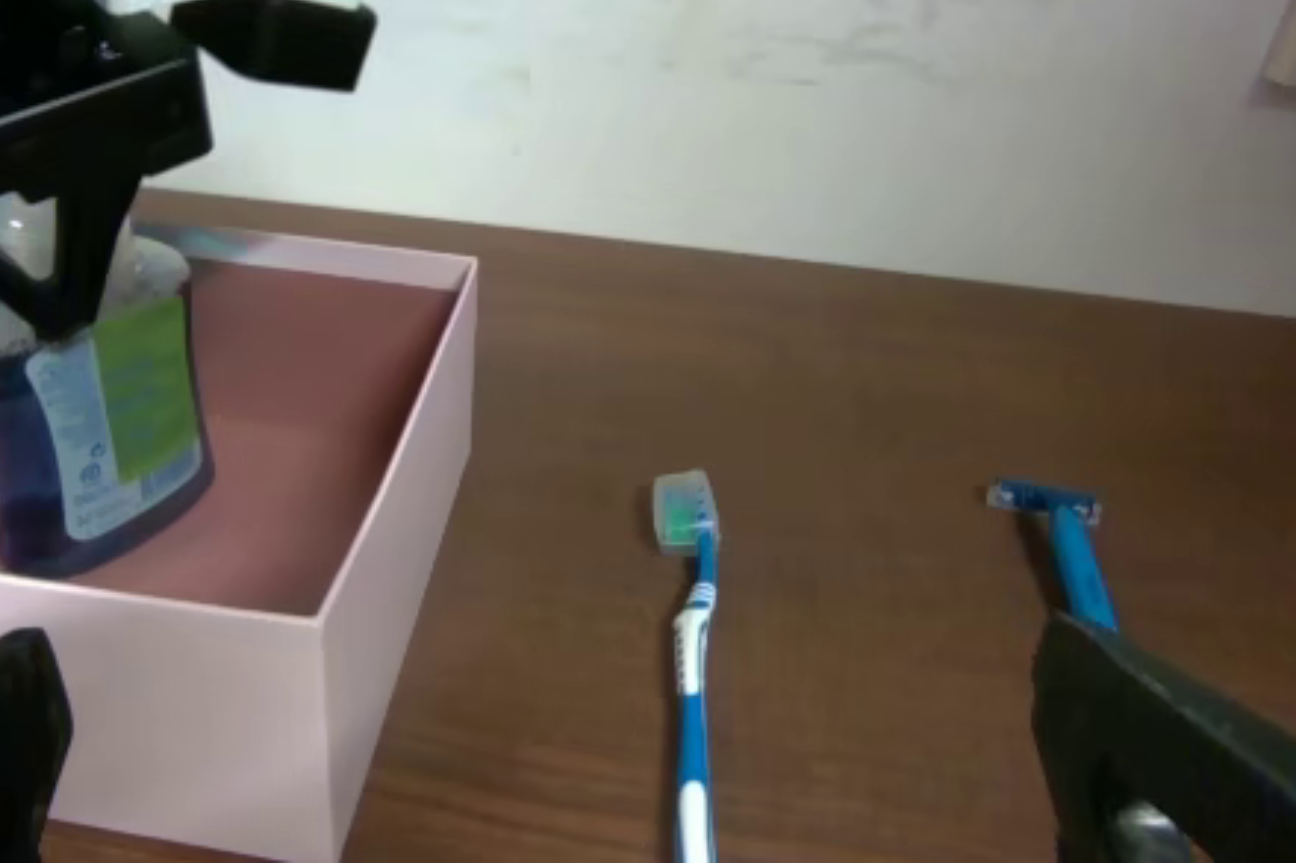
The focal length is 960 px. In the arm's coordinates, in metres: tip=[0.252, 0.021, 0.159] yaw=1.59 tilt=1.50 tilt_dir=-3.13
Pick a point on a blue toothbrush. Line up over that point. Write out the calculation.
Blue toothbrush: at (684, 493)
Where the gripper would land: below the image
Error right in the image ≈ 0.073 m
Error up in the image ≈ 0.232 m
Image right, in the arm's axes = (cos(yaw), sin(yaw)) = (cos(1.59), sin(1.59)) = (-0.019, 1.000)
Image up, in the arm's axes = (-sin(yaw), cos(yaw)) = (-1.000, -0.019)
Move = error right × image right + error up × image up = 0.073 × (-0.019, 1.000) + 0.232 × (-1.000, -0.019) = (-0.233, 0.069) m
Target = tip + move = (0.252, 0.021) + (-0.233, 0.069) = (0.019, 0.090) m
Distance to move = √((-0.233)² + 0.069²) = 0.243 m
Lined up before moving (within 0.02 m)? 0.243 ≥ 0.02, so no
